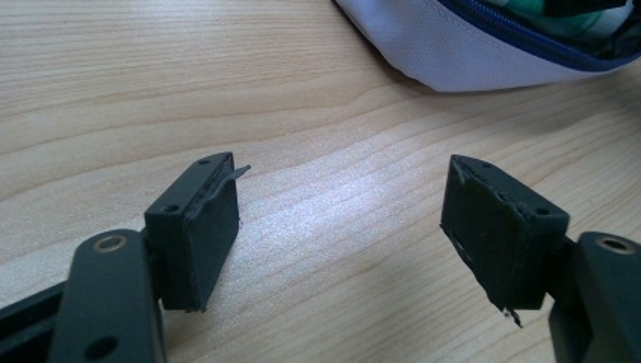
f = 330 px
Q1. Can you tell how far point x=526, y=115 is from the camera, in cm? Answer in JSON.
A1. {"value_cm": 18.8}

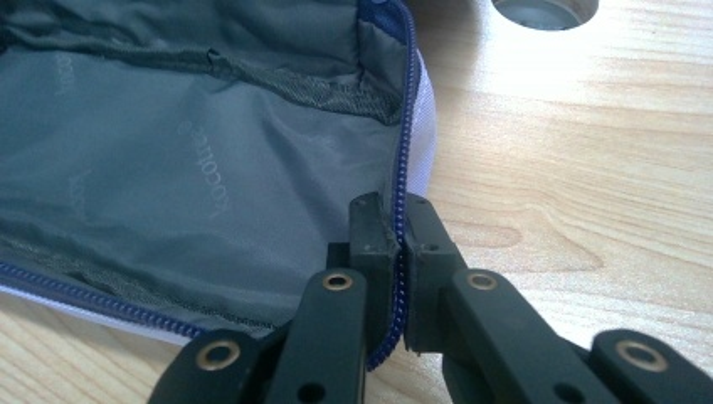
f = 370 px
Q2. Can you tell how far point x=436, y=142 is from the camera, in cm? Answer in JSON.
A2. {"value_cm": 13.8}

